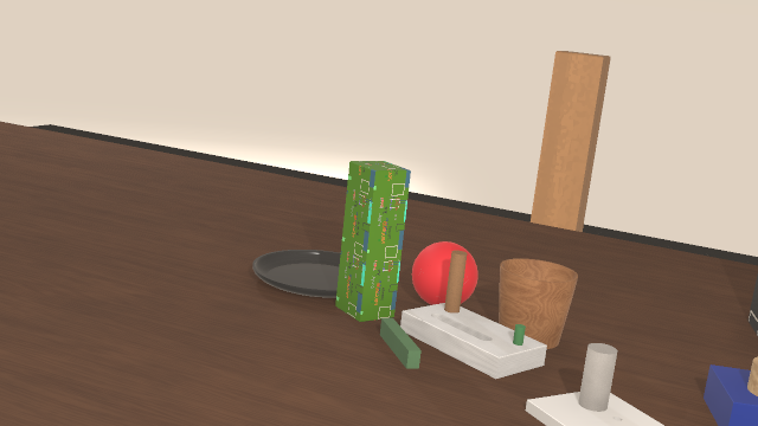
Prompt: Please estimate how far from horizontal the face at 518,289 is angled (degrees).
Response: 84

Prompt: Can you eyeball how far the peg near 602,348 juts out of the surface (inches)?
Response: 2

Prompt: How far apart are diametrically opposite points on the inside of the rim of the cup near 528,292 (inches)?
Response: 3

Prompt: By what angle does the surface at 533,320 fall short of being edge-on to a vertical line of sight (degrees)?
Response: 7

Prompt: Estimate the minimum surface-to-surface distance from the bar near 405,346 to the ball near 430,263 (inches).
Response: 3

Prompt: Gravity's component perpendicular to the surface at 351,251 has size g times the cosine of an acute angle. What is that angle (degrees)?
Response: 90

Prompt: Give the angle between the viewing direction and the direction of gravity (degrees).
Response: 77

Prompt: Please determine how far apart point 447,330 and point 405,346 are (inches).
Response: 2

